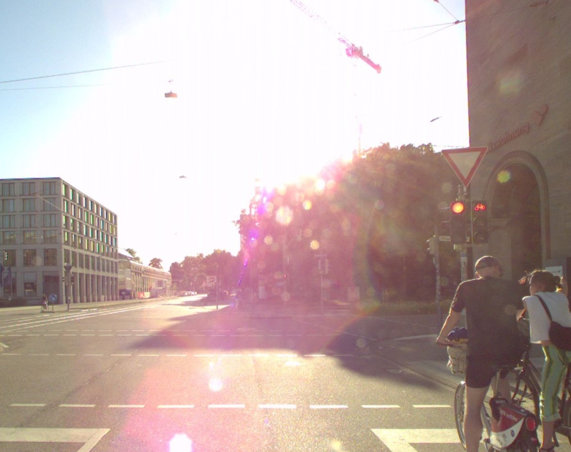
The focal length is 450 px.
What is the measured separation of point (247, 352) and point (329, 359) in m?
2.23

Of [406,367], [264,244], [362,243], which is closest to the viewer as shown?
[406,367]

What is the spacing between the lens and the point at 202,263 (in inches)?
3060

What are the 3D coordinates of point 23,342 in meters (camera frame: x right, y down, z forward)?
(-8.30, 3.56, 13.09)

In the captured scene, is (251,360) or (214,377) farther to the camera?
(251,360)

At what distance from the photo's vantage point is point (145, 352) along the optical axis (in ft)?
37.1

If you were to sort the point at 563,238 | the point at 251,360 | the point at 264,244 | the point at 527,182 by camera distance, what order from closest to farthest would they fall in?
1. the point at 251,360
2. the point at 563,238
3. the point at 527,182
4. the point at 264,244

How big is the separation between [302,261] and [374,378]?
3636cm

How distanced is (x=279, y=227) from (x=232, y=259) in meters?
34.6

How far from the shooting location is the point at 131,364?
9.17 m

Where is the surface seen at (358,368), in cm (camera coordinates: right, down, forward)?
(145, 291, 929)

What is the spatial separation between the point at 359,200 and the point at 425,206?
7.57 metres

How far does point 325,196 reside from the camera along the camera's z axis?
45154 millimetres

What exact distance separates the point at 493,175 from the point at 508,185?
0.60m

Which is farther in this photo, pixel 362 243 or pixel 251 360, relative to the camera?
pixel 362 243

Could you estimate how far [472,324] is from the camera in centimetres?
379

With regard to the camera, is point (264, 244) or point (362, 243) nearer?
point (362, 243)

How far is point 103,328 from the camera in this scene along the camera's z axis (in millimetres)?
17997

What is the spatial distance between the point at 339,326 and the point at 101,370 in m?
12.4

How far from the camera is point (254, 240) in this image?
47.1 metres

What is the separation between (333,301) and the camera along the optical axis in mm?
47132

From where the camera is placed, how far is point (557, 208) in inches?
455

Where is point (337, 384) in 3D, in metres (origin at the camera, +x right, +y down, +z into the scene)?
(0.84, 2.65, 7.51)
